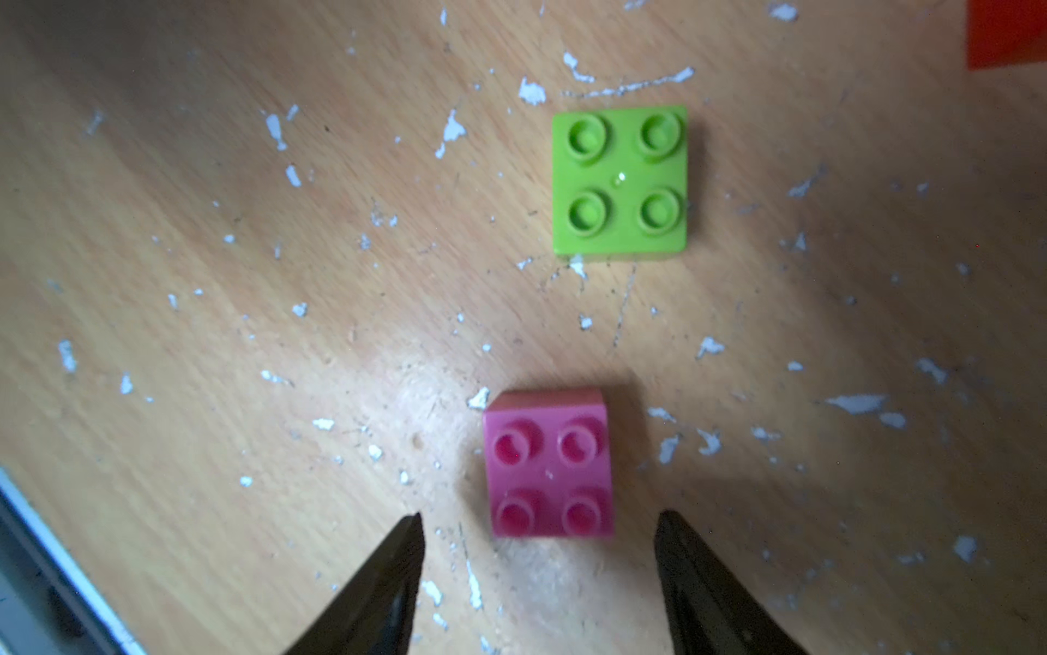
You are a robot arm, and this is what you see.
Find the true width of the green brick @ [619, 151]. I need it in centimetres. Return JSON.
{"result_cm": 3.2}
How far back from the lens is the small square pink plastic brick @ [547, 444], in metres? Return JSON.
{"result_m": 0.091}
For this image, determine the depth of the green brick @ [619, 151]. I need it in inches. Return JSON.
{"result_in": 3.5}
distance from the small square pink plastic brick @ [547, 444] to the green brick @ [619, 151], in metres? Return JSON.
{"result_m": 0.069}
